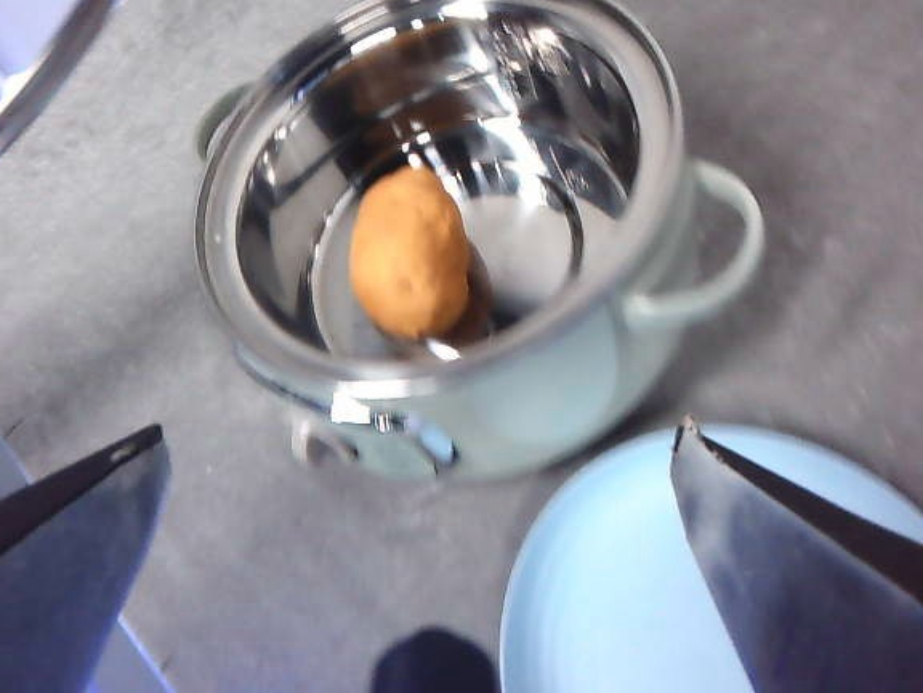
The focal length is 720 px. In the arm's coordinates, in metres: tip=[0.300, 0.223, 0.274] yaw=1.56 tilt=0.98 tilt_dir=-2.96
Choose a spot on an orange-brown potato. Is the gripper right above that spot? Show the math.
Orange-brown potato: at (411, 251)
Going straight down, the gripper lands at: (565, 651)
Gap right in the picture ≈ -0.049 m
Gap up in the picture ≈ 0.168 m
Picture right, in the arm's axes = (cos(yaw), sin(yaw)) = (cos(1.56), sin(1.56)) = (0.011, 1.000)
Picture up, in the arm's axes = (-sin(yaw), cos(yaw)) = (-1.000, 0.011)
Move = gap right × picture right + gap up × picture up = -0.049 × (0.011, 1.000) + 0.168 × (-1.000, 0.011) = (-0.169, -0.047) m
Goal = tip + move = (0.300, 0.223) + (-0.169, -0.047) = (0.131, 0.176) m
Distance to move = √((-0.169)² + (-0.047)²) = 0.175 m
Lined up (within 0.02 m)? 0.175 ≥ 0.02, so no
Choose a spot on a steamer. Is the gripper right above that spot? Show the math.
Steamer: at (539, 356)
Going straight down, the gripper lands at: (565, 651)
Gap right in the picture ≈ 0.011 m, after correcting for the viewing angle (in raw pixels, the point is left of the landing spot)
Gap up in the picture ≈ 0.088 m
Picture right, in the arm's axes = (cos(yaw), sin(yaw)) = (cos(1.56), sin(1.56)) = (0.011, 1.000)
Picture up, in the arm's axes = (-sin(yaw), cos(yaw)) = (-1.000, 0.011)
Move = gap right × picture right + gap up × picture up = 0.011 × (0.011, 1.000) + 0.088 × (-1.000, 0.011) = (-0.088, 0.012) m
Goal = tip + move = (0.300, 0.223) + (-0.088, 0.012) = (0.212, 0.235) m
Distance to move = √((-0.088)² + 0.012²) = 0.089 m
Lined up (within 0.02 m)? 0.089 ≥ 0.02, so no
